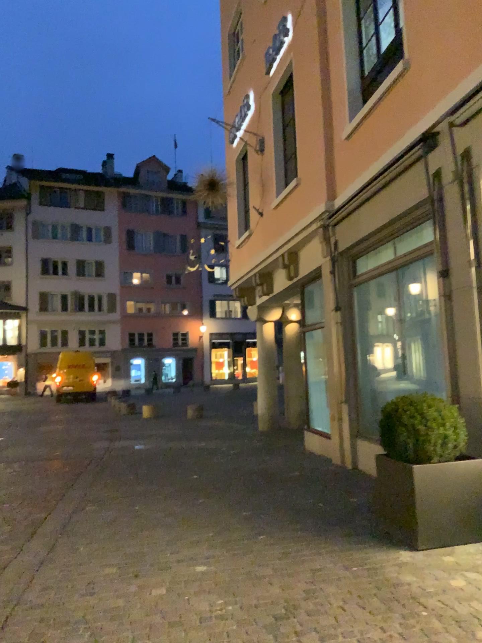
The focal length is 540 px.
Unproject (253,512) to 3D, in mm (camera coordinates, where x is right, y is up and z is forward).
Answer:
(125, -1821, 4930)

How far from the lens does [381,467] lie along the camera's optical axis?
420cm

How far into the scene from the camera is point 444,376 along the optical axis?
4.68 metres

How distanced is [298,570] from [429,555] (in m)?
0.89

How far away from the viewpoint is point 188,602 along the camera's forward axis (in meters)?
3.06

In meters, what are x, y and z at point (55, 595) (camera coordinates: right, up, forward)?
(-1.15, -1.74, 3.32)

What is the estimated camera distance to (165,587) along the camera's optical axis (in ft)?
10.9

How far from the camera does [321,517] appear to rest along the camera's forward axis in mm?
4633

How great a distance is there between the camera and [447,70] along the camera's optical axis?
14.6ft

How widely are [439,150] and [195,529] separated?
3.81 metres

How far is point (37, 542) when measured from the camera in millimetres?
4348

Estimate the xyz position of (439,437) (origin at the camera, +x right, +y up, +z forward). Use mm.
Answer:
(1468, -902, 3943)

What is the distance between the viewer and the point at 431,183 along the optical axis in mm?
4691

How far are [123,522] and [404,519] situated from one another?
247 centimetres

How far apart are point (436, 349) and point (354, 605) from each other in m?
2.52

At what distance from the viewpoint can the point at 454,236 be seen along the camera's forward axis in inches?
178
